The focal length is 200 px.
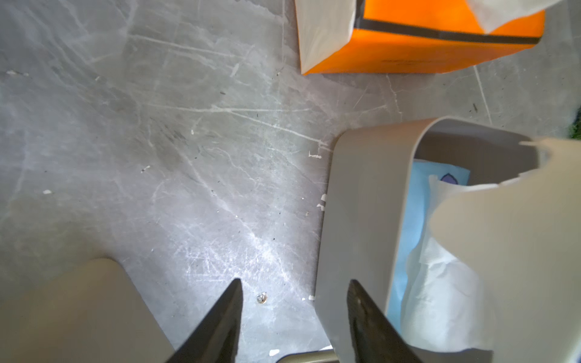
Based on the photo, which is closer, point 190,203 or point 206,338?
point 206,338

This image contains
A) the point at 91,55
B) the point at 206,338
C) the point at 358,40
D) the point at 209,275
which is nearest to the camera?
the point at 206,338

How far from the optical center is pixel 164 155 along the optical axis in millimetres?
144

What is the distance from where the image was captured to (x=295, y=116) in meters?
0.17

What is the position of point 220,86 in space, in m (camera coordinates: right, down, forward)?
(-0.053, -0.062, 0.149)

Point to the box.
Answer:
(356, 220)

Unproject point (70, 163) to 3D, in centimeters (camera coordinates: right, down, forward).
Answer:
(-14.0, -0.8, 12.8)

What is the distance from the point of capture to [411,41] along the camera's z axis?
108mm

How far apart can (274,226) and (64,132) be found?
15.2cm

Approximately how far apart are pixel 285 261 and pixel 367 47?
0.542ft

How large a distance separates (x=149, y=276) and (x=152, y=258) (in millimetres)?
13

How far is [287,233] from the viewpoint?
0.18 metres

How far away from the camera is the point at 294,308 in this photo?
0.20 metres

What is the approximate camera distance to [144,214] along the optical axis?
0.14 meters

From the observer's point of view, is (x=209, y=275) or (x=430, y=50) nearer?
(x=430, y=50)

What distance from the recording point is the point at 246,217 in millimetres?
169

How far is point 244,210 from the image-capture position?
168mm

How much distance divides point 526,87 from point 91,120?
46.2 centimetres
